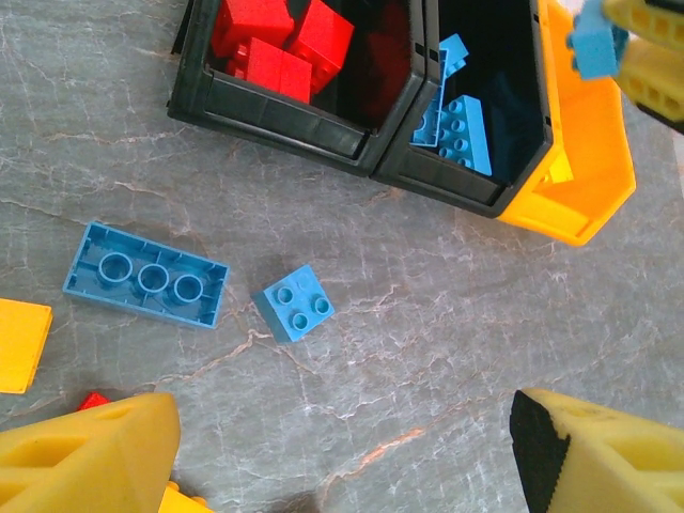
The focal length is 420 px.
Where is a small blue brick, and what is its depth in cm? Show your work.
Location: (293, 302)
Endpoints: (267, 323), (323, 289)
Size in pixels = √((323 - 267)² + (323 - 289)²) = 66 px
Actual size ≈ 3.6 cm
Depth = focal length · actual size / size in pixels = 420 · 3.6 / 66 = 22.9 cm
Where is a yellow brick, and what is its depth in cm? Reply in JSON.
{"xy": [21, 344], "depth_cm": 15.0}
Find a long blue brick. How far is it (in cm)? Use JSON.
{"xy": [144, 275], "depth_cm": 19.2}
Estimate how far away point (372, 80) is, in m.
0.258
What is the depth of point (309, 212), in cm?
26.6
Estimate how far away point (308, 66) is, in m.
0.243
